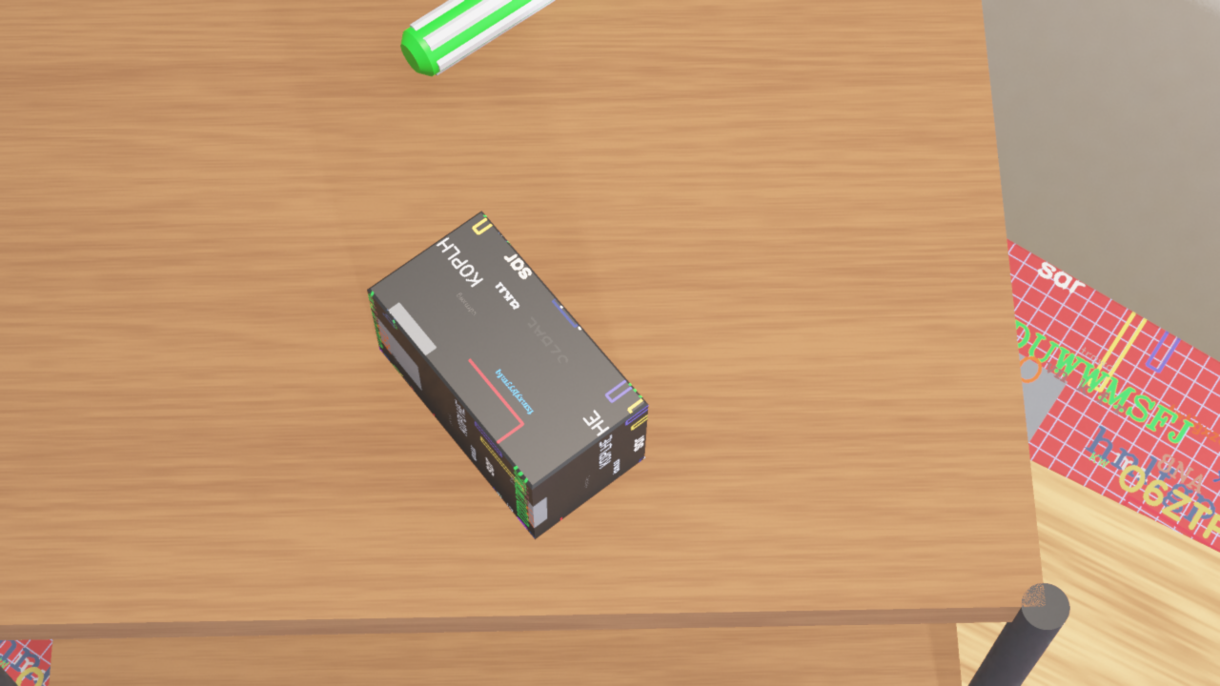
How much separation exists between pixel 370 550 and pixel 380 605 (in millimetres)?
17

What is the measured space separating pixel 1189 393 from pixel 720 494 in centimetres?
40.9

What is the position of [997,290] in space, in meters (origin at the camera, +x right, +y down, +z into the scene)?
(0.117, -0.016, 0.663)

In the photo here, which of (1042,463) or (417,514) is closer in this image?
(417,514)

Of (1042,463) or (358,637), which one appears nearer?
(358,637)

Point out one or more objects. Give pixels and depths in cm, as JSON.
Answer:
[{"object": "box", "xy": [509, 373], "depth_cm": 60.3}]

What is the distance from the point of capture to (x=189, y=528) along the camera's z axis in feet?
2.064

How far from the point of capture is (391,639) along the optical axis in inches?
30.04

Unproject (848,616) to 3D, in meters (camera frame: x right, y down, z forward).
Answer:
(0.068, 0.078, 0.628)

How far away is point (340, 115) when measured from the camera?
0.684 meters

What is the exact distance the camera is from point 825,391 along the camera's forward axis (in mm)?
648

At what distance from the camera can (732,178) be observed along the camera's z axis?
0.677 metres

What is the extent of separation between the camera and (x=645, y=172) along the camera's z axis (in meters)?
0.677

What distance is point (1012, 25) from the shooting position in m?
1.414

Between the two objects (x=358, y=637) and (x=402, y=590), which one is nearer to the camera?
(x=402, y=590)

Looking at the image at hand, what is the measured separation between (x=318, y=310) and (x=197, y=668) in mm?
168

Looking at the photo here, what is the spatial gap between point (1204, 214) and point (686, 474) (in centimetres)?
90.9

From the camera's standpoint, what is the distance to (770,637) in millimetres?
765
